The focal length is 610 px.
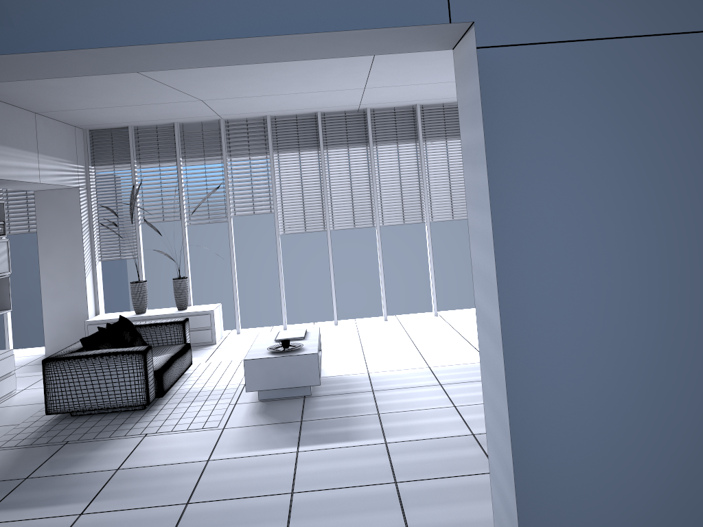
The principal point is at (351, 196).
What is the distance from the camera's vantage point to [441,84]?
7402 millimetres

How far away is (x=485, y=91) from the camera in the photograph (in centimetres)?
247

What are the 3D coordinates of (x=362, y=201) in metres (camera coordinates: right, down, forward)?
(0.15, 0.07, 8.76)

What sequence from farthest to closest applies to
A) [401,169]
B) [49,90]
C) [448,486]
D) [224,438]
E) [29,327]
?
[29,327]
[401,169]
[49,90]
[224,438]
[448,486]

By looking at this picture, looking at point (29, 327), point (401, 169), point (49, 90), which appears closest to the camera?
point (49, 90)

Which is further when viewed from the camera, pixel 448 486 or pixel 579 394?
pixel 448 486

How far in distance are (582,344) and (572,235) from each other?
1.45 ft

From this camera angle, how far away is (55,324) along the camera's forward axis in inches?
321

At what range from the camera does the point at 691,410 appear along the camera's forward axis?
246 cm

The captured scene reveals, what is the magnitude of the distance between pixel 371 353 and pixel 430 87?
10.9ft

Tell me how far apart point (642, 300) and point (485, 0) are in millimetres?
1385

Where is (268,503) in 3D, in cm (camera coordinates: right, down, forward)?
(-46, 173, 340)

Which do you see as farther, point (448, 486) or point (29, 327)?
point (29, 327)

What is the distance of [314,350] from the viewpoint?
17.6 feet

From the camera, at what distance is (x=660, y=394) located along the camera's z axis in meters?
2.46

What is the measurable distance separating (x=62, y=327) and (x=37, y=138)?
8.77 feet

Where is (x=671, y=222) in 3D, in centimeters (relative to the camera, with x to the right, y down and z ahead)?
(131, 11, 248)

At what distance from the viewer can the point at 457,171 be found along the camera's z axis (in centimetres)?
883

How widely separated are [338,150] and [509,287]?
6452 millimetres

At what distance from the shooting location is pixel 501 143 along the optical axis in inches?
96.9

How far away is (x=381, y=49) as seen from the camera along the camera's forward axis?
7.76 feet

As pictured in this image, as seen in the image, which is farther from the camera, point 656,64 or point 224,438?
point 224,438

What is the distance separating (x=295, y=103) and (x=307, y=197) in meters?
1.50
